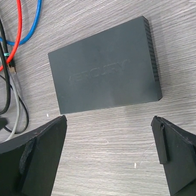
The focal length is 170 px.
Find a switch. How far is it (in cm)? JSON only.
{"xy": [103, 78], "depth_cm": 22.4}
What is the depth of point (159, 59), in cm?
21.1
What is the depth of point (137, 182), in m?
0.252
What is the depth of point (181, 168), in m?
0.095
